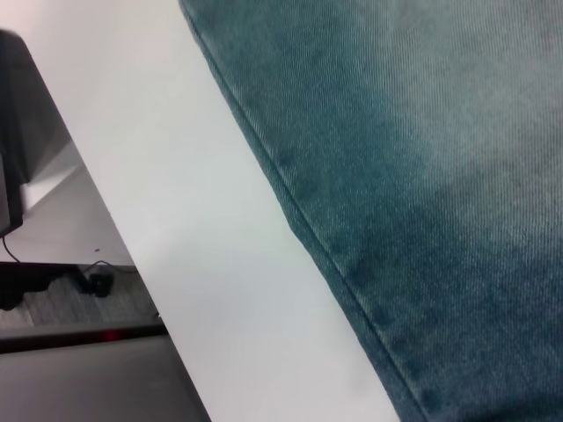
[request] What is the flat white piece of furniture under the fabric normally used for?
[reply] It is a table, normally used for putting things on or working at.
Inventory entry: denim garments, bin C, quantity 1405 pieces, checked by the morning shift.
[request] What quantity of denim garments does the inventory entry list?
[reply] 1405 pieces
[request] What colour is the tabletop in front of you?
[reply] White
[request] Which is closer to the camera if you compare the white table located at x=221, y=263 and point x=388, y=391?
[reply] point x=388, y=391
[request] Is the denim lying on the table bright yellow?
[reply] No, the denim is blue with a faded area, not bright yellow.
